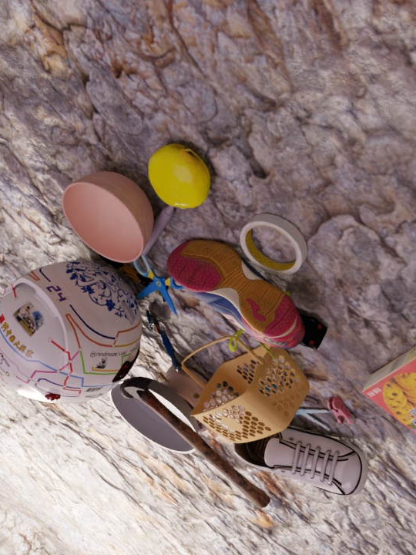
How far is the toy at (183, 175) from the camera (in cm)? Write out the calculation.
Edge pixels: (179, 143), (179, 208)
Physical span across the view ≈ 8.8 cm
Span in the image = 208 − 143 = 65 px
Focal length ≈ 710 px
Distance from the camera = focal length × physical span / span in the image = 710 × 8.8 / 65 = 96.1 cm
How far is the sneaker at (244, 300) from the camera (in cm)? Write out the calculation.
Edge pixels: (175, 247), (303, 337)
Physical span across the view ≈ 22.7 cm
Span in the image = √((303 − 175)² + (337 − 247)²) = 156 px
Distance from the camera = focal length × physical span / span in the image = 710 × 22.7 / 156 = 103.3 cm
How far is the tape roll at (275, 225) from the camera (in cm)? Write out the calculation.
Edge pixels: (239, 243), (306, 243)
Physical span across the view ≈ 9.2 cm
Span in the image = 306 − 239 = 67 px
Distance from the camera = focal length × physical span / span in the image = 710 × 9.2 / 67 = 97.5 cm
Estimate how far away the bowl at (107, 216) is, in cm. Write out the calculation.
Edge pixels: (111, 171), (111, 260)
Physical span across the view ≈ 13.4 cm
Span in the image = 260 − 171 = 89 px
Distance from the camera = focal length × physical span / span in the image = 710 × 13.4 / 89 = 106.9 cm
